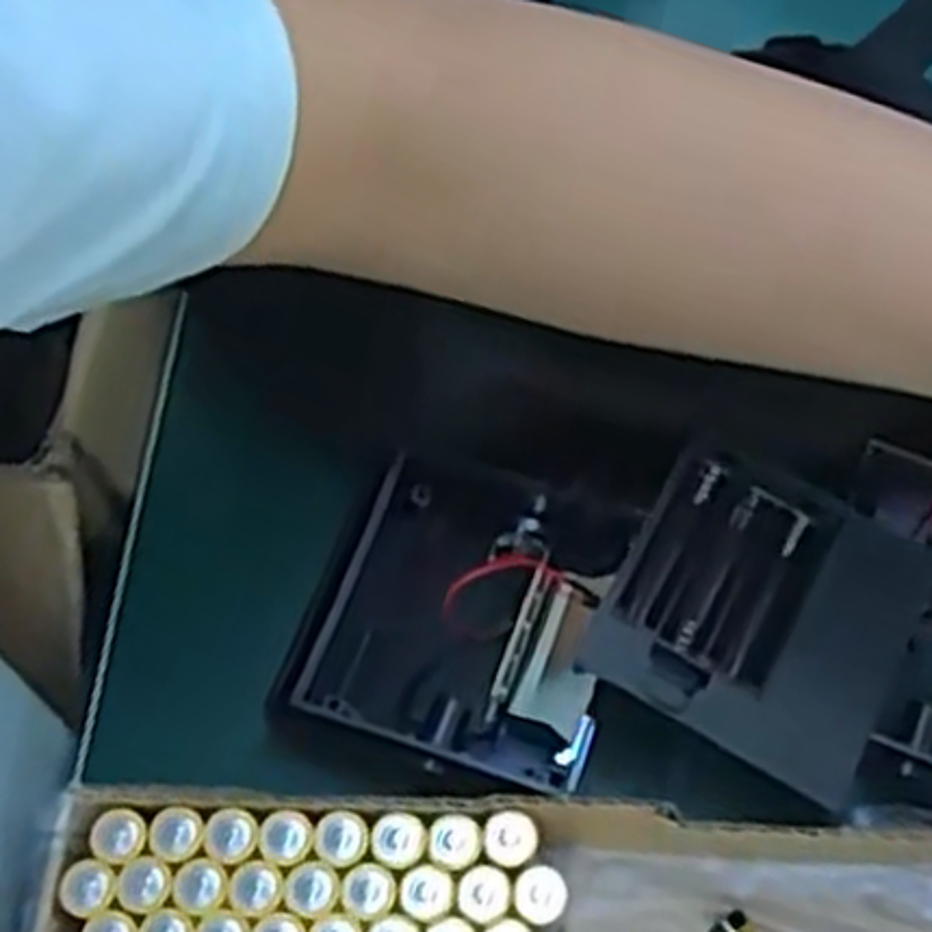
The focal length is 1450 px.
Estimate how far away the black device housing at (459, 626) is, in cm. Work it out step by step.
Opposite edges: (309, 645), (587, 745)
Actual span ≈ 8.5 cm
Span in the image = √((587 − 309)² + (745 − 645)²) = 295 px
Depth = focal length × actual span ÷ span in the image = 1450 × 8.5 ÷ 295 = 41.8 cm
